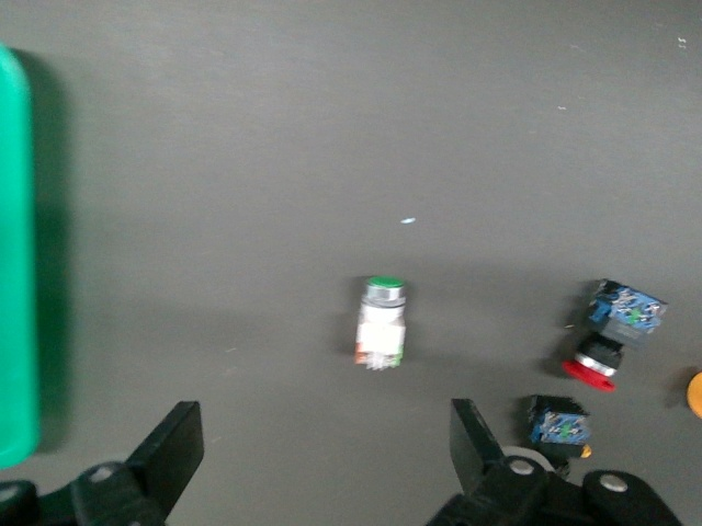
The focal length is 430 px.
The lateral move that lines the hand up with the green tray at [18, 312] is 24 cm left.
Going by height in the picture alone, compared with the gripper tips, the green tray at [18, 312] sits higher.
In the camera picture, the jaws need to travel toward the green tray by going up.
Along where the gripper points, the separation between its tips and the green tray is 15 cm.
